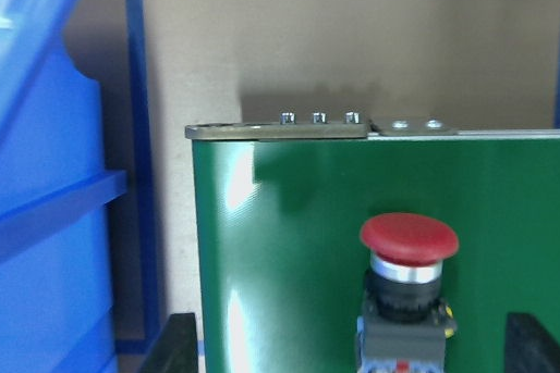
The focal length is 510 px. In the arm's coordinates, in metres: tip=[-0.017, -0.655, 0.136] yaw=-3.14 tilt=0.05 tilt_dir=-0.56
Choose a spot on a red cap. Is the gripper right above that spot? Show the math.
Red cap: at (404, 238)
Where the gripper would land: (351, 256)
Gap right in the picture ≈ 0.022 m
Gap up in the picture ≈ 0.011 m
Picture right, in the arm's axes = (cos(yaw), sin(yaw)) = (cos(-3.14), sin(-3.14)) = (-1.000, -0.002)
Picture up, in the arm's axes = (-sin(yaw), cos(yaw)) = (0.002, -1.000)
Move = gap right · picture right + gap up · picture up = 0.022 · (-1.000, -0.002) + 0.011 · (0.002, -1.000) = (-0.022, -0.011) m
New position = tip + move = (-0.017, -0.655) + (-0.022, -0.011) = (-0.039, -0.666) m
Distance to move = √((-0.022)² + (-0.011)²) = 0.025 m
Lined up (within 0.02 m)? 0.025 ≥ 0.02, so no
